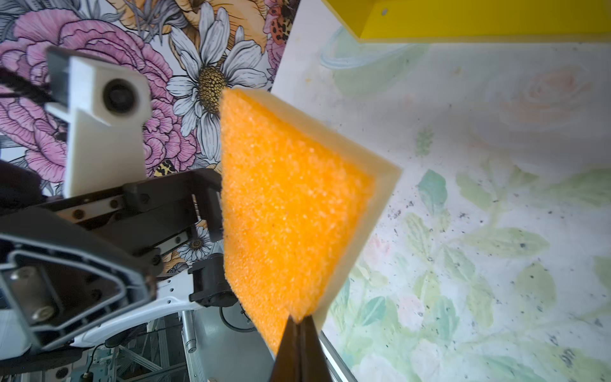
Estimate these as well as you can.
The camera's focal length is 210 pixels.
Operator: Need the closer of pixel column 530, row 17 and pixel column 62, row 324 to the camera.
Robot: Pixel column 62, row 324.
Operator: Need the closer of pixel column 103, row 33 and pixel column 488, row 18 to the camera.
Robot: Pixel column 488, row 18.
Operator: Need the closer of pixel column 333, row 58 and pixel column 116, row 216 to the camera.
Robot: Pixel column 116, row 216.
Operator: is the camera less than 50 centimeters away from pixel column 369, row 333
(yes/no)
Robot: Yes.
